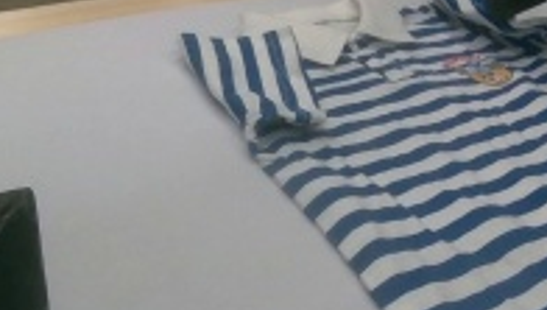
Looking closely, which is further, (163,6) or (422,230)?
(163,6)

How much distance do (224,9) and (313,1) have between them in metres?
0.08

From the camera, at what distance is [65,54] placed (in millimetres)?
398

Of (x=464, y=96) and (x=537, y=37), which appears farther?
(x=537, y=37)

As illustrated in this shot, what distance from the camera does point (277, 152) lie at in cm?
31.8

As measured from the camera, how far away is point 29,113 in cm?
33.6

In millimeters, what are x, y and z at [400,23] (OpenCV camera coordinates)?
(97, -100, 470)

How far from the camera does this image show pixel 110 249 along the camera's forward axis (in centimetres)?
25.1

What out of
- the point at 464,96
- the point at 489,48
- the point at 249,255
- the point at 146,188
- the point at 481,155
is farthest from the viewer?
the point at 489,48

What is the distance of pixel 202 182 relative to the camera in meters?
0.30

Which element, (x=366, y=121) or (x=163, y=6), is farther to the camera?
(x=163, y=6)

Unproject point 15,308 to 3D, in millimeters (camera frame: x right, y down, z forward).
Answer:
(-35, 21, 80)

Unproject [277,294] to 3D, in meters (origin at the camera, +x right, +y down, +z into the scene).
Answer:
(0.002, 0.055, 0.238)

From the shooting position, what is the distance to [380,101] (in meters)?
0.38

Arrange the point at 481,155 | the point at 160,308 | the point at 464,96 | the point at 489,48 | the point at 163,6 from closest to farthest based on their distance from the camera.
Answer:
the point at 160,308 < the point at 481,155 < the point at 464,96 < the point at 489,48 < the point at 163,6

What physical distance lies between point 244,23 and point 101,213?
9.13 inches

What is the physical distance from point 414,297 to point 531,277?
56 millimetres

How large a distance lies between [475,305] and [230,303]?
0.321 ft

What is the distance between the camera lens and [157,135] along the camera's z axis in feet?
1.07

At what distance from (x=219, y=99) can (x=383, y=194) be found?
0.373 feet

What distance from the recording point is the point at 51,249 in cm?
24.8

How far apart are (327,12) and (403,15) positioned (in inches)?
2.71

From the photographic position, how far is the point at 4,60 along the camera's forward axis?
1.266ft
